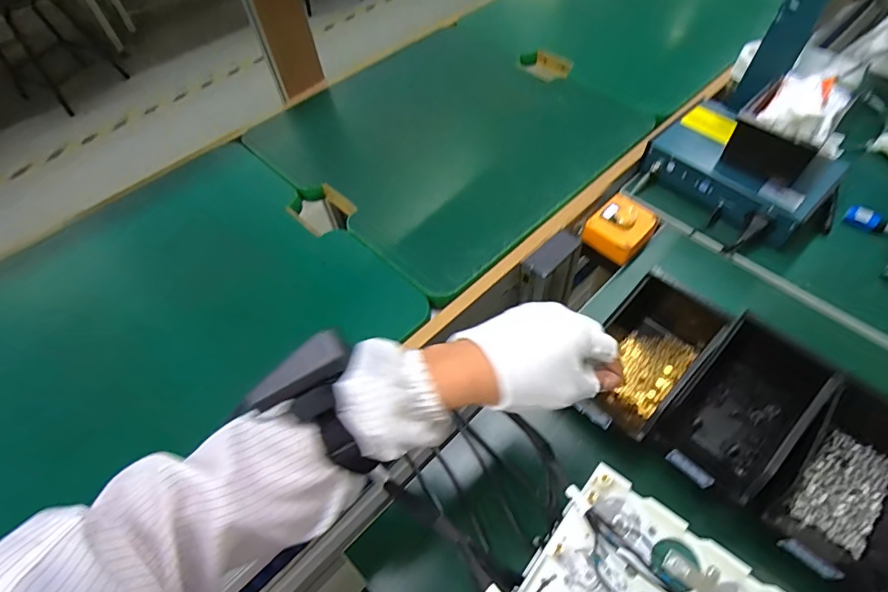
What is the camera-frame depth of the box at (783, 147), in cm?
62.5
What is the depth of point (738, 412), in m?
0.440
